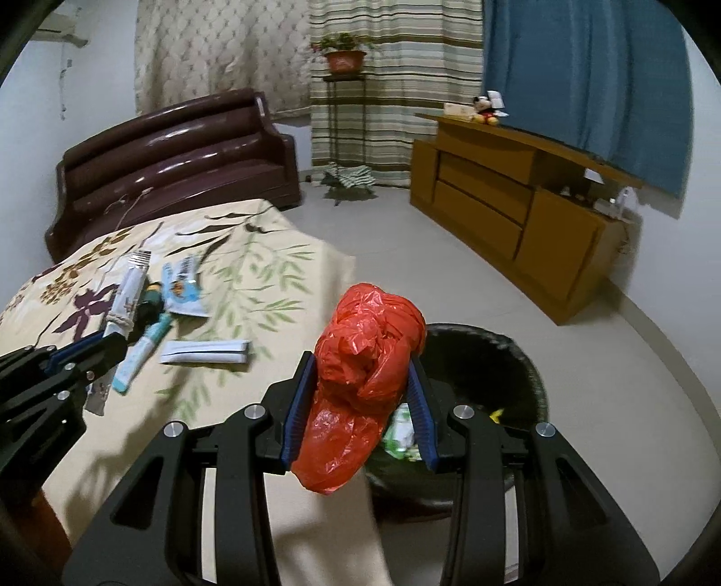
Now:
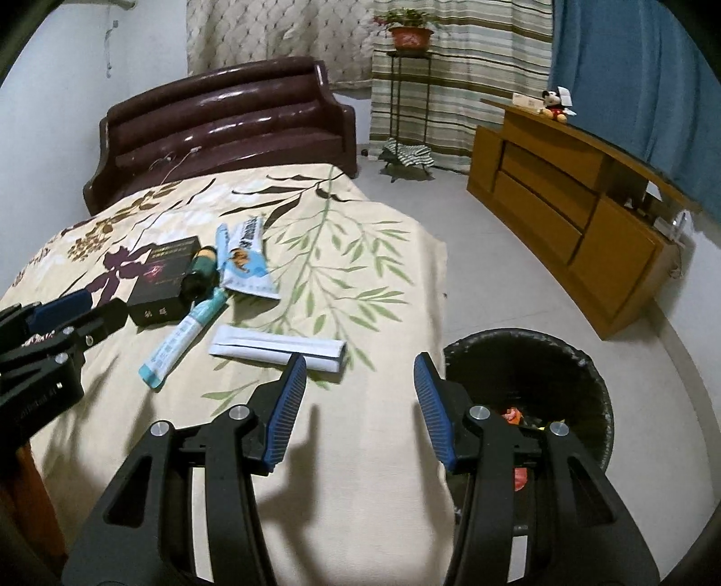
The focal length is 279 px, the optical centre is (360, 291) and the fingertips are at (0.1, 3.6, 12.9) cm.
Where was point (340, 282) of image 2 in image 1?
[254, 299]
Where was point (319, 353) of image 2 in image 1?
[230, 349]
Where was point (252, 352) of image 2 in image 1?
[187, 356]
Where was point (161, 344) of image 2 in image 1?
[126, 360]
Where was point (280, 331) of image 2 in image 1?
[208, 339]
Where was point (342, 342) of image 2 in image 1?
[248, 341]
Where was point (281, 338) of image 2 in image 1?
[207, 343]
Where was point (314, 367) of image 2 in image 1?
[227, 360]
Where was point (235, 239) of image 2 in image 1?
[175, 274]
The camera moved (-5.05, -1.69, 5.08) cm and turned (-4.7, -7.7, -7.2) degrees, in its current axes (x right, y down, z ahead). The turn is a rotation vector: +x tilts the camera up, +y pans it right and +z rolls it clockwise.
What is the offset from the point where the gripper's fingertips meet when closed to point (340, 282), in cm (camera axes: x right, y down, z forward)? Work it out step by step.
Same point in image 1: (254, 299)
Lens distortion: too large to triangulate
Estimated depth: about 21.0 cm
Right of the camera = (x - centre x) * depth / focal length = (340 - 360) * 21.0 / 279 = -1.5 cm
Down from the camera = (y - centre y) * depth / focal length = (282 - 291) * 21.0 / 279 = -0.7 cm
From the fingertips = (right, down, depth) - fingertips = (-1.5, -0.7, 21.0) - (0.1, 3.6, 12.9) = (-1.6, -4.3, 8.1) cm
If I closed now, would that point be between the fingertips? no
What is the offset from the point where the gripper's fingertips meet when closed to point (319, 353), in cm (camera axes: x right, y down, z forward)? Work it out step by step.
Same point in image 1: (230, 349)
Lens distortion: too large to triangulate
Estimated depth: about 14.7 cm
Right of the camera = (x - centre x) * depth / focal length = (319 - 360) * 14.7 / 279 = -2.2 cm
Down from the camera = (y - centre y) * depth / focal length = (353 - 291) * 14.7 / 279 = 3.3 cm
From the fingertips = (right, down, depth) - fingertips = (-2.2, 3.3, 14.7) - (0.1, 3.6, 12.9) = (-2.3, -0.3, 1.8) cm
If I closed now, would that point be between the fingertips? no
